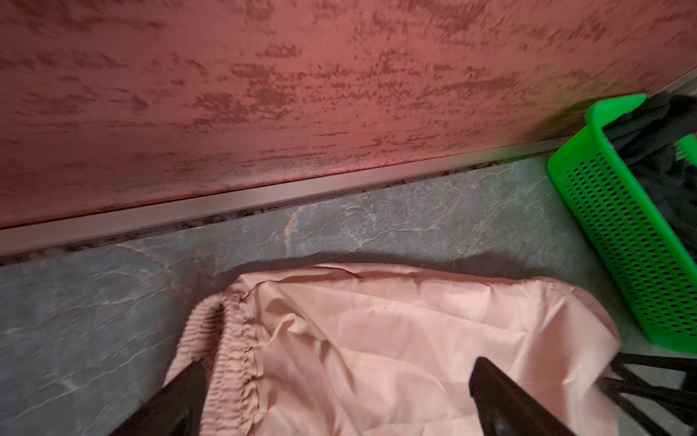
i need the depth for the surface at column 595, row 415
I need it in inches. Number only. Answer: 11.2
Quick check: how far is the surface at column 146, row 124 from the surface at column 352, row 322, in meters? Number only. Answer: 0.218
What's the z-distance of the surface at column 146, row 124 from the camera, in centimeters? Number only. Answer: 17.4
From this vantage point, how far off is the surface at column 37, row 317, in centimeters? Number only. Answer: 18.8
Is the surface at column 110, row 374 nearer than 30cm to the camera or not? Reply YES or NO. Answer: YES.
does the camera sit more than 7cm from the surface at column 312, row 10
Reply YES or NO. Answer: YES.
